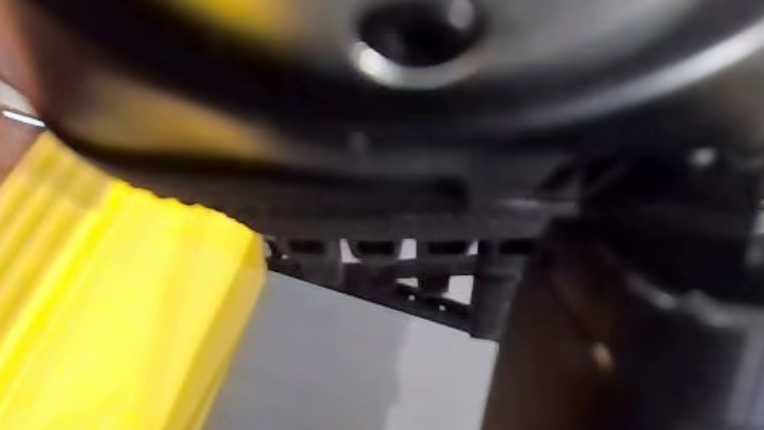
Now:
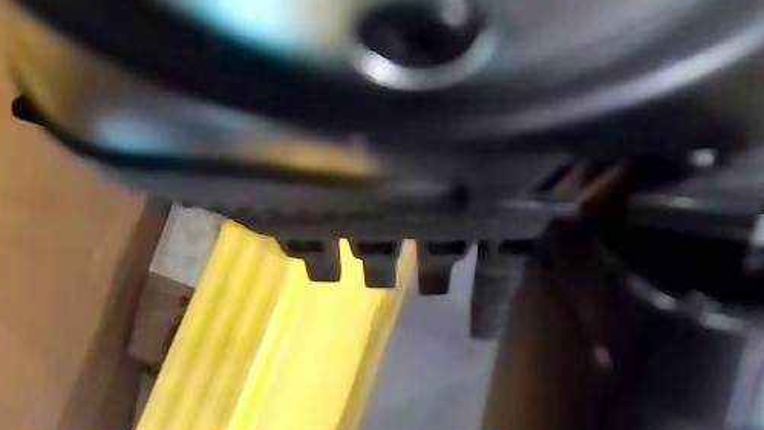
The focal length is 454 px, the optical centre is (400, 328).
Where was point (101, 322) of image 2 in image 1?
out of view
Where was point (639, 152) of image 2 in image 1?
on the gripper
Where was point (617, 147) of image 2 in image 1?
on the gripper
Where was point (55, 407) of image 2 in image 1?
out of view
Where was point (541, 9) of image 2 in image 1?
moved
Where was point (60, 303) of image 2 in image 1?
out of view
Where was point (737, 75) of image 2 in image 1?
on the gripper
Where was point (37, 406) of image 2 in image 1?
out of view
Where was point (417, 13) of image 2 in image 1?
on the gripper
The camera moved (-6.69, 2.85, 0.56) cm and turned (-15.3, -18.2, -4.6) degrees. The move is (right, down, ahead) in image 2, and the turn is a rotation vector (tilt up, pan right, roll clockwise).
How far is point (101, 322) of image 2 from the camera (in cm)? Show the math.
In image 1: out of view, so can't triangulate
Depth by eye ≈ 45.6 cm
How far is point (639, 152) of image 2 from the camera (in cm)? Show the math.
In image 1: it moves with the camera, so can't triangulate
Depth by eye ≈ 4.7 cm
